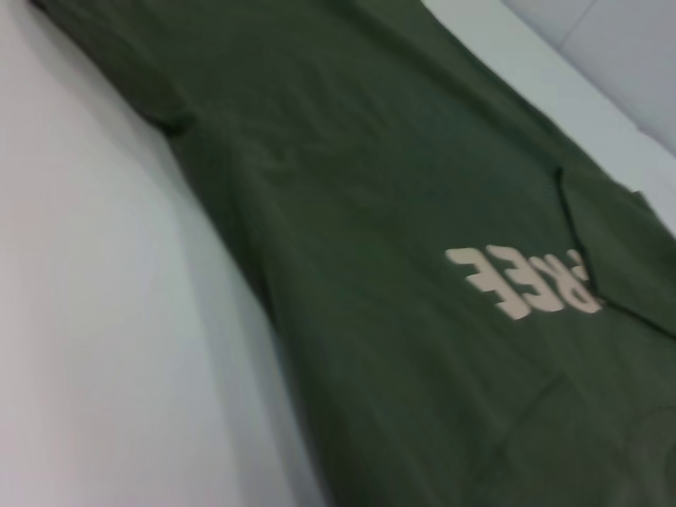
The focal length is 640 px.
the surface at [217, 233] to the shirt at [371, 211] dist (inches):
4.2
camera-to-lettering at [524, 280] distance (inches):
15.5
the surface at [361, 86] or the surface at [421, 201] in front:
surface at [421, 201]
the shirt at [371, 211] z-depth (inches):
14.2
sensor-to-surface at [57, 345] distance (inches):
8.2
sensor-to-surface at [338, 31] distance (inches):
21.8
